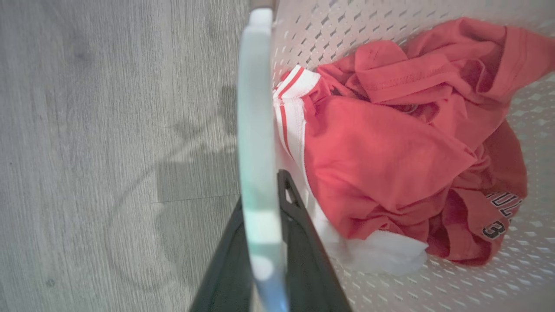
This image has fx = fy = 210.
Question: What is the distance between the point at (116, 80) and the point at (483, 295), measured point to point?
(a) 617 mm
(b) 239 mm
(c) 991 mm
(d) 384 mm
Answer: d

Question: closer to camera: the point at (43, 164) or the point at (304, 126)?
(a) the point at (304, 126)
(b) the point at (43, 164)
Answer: a

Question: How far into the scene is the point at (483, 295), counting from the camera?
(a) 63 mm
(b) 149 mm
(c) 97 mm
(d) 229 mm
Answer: b

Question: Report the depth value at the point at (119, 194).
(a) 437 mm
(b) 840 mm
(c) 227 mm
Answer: c

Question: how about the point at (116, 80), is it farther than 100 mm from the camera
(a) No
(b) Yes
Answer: b

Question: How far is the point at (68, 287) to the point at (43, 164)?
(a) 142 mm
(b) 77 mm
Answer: a

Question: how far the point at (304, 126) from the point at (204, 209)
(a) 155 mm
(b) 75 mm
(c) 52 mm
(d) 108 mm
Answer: a

